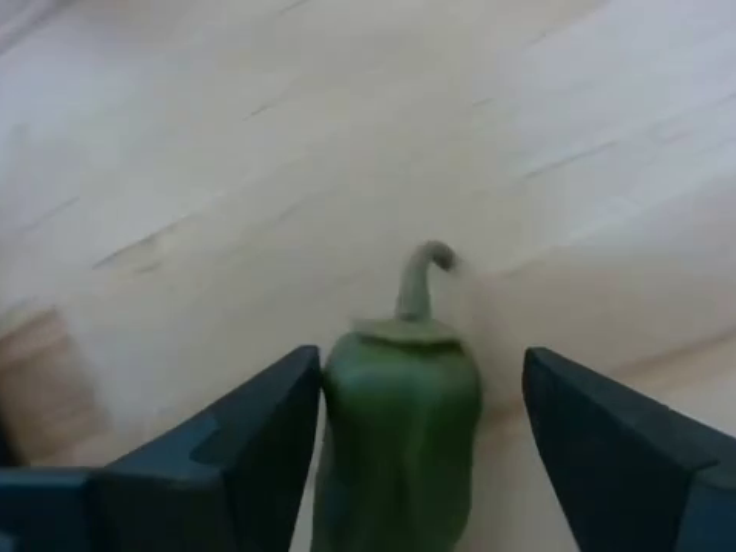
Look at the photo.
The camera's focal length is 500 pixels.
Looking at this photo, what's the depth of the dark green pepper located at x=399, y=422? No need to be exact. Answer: 4 inches
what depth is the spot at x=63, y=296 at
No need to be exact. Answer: 6 inches
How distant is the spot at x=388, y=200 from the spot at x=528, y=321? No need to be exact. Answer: 2 inches
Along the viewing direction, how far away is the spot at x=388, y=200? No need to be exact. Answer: 5 inches
